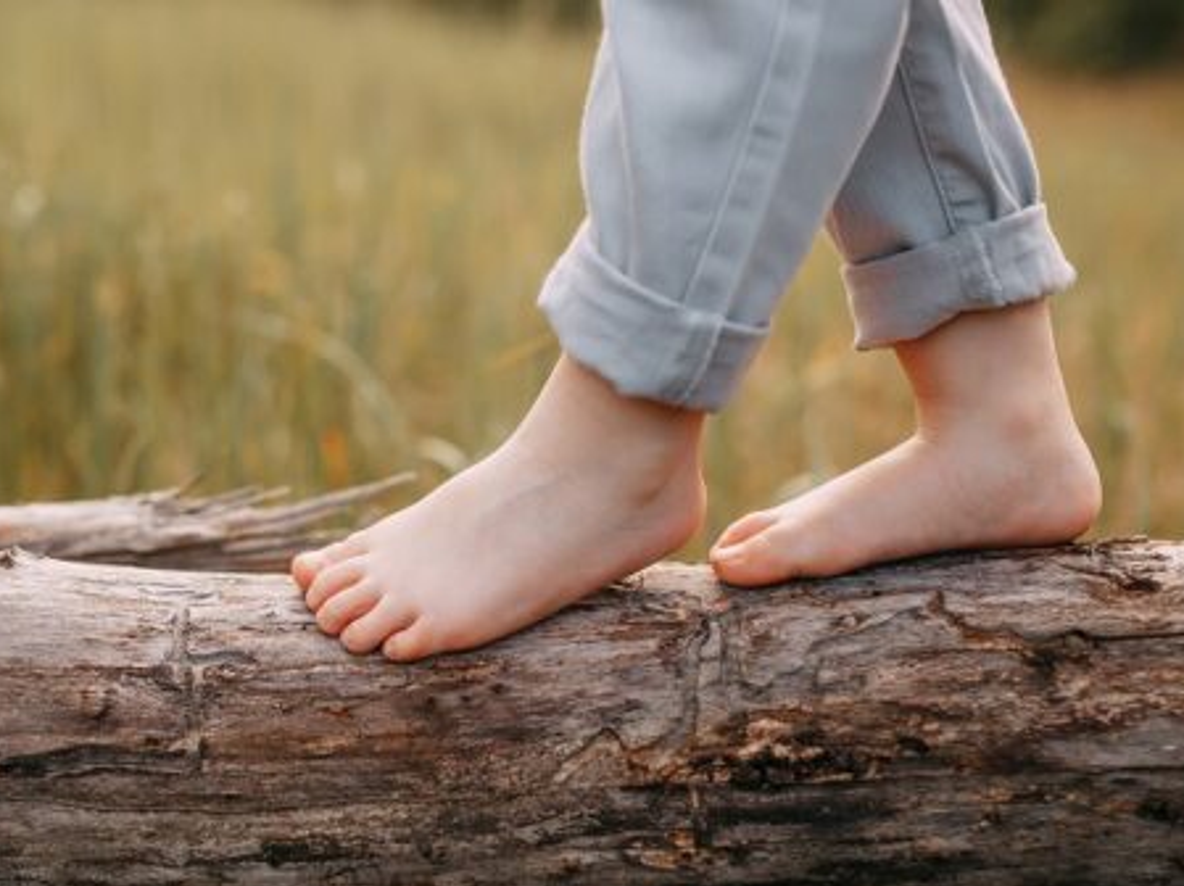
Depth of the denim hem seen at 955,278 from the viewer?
roughly 983 mm
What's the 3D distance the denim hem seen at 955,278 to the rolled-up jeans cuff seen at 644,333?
roughly 140 mm
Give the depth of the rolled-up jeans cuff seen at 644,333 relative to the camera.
roughly 937 mm
